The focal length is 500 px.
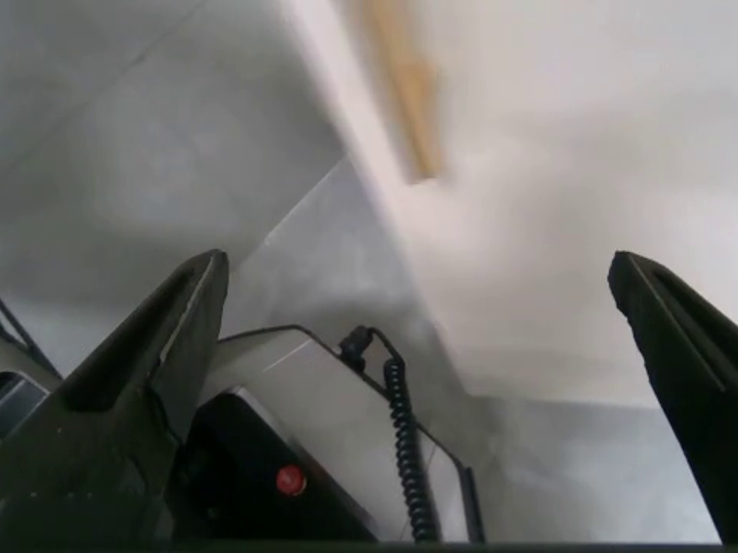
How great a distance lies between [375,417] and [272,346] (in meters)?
0.160

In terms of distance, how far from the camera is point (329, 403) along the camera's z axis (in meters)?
0.539

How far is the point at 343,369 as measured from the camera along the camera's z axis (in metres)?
0.558

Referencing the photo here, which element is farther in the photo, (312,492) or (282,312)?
(282,312)

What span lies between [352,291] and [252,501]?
0.420 metres

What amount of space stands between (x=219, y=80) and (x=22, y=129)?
0.266 meters

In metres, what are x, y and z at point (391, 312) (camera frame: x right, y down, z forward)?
(0.037, 0.060, 0.834)

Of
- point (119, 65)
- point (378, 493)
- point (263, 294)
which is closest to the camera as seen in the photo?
point (378, 493)

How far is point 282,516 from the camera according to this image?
502 mm

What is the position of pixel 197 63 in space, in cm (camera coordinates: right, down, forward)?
(-24.5, -30.6, 72.7)

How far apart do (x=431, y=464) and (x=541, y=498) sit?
265mm

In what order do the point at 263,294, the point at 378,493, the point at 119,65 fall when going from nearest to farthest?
the point at 378,493 < the point at 119,65 < the point at 263,294

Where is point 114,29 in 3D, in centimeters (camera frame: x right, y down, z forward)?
(-31.9, -31.1, 63.9)

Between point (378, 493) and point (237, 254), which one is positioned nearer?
point (378, 493)

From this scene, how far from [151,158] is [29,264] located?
234 mm

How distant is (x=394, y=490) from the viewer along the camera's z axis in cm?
47.1

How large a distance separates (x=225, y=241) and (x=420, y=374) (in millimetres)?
435

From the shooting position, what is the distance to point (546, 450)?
66.9cm

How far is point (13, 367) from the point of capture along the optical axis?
1.286 ft

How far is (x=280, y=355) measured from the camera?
23.21 inches

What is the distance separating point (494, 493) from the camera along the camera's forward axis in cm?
67.1

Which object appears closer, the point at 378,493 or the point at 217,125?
the point at 378,493

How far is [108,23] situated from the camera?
631 millimetres
